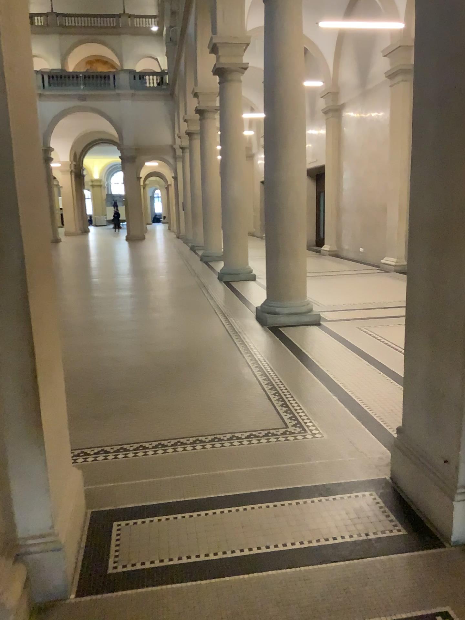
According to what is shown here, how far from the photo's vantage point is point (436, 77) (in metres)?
2.24

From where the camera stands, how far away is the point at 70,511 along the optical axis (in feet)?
7.23

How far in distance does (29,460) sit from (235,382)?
101 inches

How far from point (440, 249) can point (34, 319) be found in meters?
1.81

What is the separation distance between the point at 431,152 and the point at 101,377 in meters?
3.36

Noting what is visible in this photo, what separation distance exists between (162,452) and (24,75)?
2.26m

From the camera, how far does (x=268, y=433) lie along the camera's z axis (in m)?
3.48

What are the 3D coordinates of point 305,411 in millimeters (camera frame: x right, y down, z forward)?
(543, 801, 3797)

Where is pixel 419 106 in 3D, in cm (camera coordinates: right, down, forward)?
(85, -89, 233)

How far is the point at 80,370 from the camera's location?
475 cm

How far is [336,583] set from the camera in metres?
2.07

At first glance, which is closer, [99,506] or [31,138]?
[31,138]

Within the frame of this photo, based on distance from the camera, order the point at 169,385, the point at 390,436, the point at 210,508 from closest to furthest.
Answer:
the point at 210,508 → the point at 390,436 → the point at 169,385

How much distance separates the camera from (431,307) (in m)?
2.47

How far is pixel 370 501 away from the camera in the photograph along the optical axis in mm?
2629

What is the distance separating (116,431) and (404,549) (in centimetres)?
204

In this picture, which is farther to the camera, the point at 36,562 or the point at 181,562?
the point at 181,562

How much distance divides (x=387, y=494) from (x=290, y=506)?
1.71 ft

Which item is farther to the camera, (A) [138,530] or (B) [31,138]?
(A) [138,530]

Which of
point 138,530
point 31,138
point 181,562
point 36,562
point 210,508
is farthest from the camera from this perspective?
point 210,508

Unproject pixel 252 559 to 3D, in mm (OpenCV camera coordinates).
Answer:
(88, 1106, 2221)

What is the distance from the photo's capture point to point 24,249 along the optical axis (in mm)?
1880

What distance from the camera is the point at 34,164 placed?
1.89 metres
